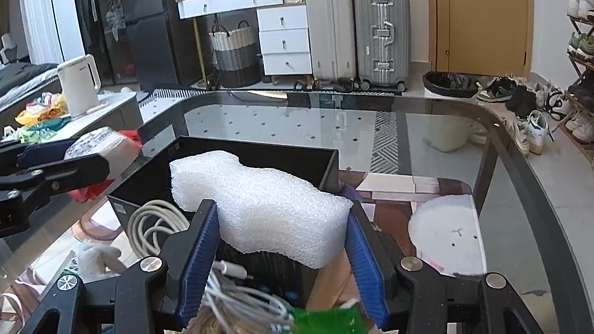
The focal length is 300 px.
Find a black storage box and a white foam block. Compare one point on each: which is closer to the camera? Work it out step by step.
Black storage box: at (289, 160), depth ~ 31.2 cm
White foam block: at (267, 208), depth ~ 11.2 cm
Compare the depths: 11.2 < 31.2
Closer: white foam block
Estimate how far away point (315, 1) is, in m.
1.89
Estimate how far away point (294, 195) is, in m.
0.12
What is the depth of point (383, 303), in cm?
6.6
